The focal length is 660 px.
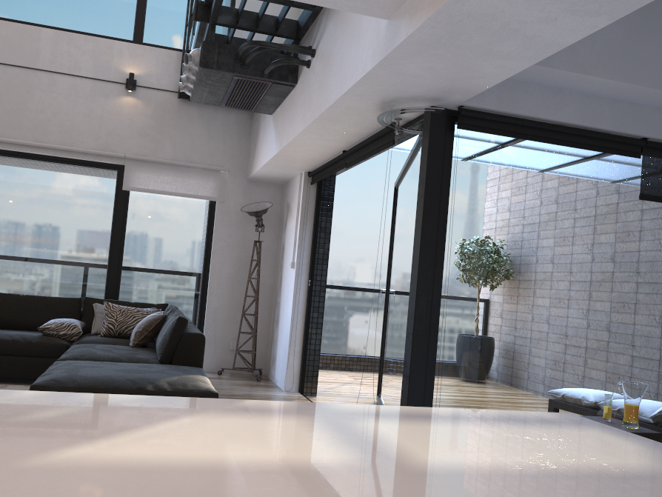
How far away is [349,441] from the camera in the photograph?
1.19 metres

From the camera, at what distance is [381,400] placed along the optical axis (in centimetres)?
573

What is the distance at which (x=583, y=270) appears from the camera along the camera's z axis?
13.1 feet

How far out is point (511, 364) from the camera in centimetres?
383

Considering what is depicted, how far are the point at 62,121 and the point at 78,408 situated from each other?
590 cm

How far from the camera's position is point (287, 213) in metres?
6.71

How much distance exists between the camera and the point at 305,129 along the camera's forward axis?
177 inches

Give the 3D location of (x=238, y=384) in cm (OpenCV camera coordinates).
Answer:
(-88, 129, 623)

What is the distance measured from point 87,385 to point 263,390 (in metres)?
2.61

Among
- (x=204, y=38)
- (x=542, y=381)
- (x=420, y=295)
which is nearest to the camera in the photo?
(x=420, y=295)

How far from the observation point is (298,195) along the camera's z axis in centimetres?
622

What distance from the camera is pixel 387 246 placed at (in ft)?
145

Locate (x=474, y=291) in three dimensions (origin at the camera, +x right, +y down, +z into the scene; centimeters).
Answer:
(82, 25, 378)

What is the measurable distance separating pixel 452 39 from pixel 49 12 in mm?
5300

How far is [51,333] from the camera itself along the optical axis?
5440 millimetres

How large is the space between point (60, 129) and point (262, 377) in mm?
3219

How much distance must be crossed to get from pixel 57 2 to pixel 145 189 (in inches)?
81.2

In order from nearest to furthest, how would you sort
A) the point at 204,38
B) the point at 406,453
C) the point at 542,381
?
the point at 406,453, the point at 542,381, the point at 204,38

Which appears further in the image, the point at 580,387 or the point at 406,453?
the point at 580,387

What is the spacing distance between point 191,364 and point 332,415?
133 inches

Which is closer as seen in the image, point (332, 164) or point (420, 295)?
point (420, 295)

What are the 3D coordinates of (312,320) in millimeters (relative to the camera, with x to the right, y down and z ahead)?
(-170, 672, 6129)

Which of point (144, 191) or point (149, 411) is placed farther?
point (144, 191)
